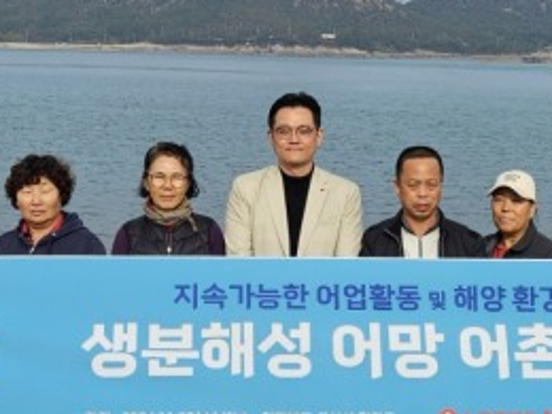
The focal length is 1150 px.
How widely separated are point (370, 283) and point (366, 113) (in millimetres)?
62990

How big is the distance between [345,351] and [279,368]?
0.33m

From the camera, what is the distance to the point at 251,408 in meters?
5.51

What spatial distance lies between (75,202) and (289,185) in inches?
959

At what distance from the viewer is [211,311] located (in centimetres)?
566

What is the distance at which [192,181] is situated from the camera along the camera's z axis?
5.97 m

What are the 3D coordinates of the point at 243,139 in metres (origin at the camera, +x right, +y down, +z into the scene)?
(-1.37, -2.85, 48.86)

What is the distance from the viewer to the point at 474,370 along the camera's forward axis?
18.2 feet

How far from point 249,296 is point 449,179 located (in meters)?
31.6

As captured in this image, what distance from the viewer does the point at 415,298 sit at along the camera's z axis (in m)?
5.64

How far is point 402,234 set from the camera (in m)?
5.93

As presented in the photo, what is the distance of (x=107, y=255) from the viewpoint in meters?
5.80

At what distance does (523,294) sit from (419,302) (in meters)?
0.52

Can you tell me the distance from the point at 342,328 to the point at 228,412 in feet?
2.26

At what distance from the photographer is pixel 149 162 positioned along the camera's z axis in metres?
5.93

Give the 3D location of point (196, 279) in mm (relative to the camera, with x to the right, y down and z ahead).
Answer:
(-391, 358, 5698)

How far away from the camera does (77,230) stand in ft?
19.7

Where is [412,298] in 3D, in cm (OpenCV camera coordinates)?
(68, 45, 564)
